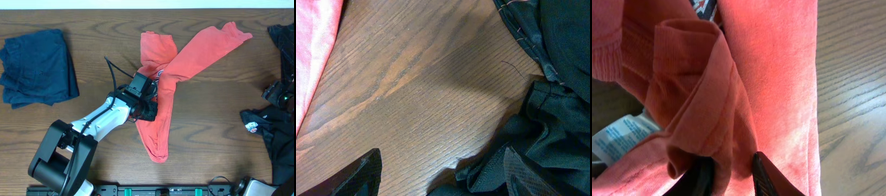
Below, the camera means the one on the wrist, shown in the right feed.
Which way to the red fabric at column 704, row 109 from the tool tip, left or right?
left
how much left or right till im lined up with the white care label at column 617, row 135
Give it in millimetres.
left 58 mm
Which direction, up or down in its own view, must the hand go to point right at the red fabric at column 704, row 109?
up
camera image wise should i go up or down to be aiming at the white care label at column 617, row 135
up
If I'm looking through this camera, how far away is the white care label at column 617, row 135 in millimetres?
approx. 89 mm
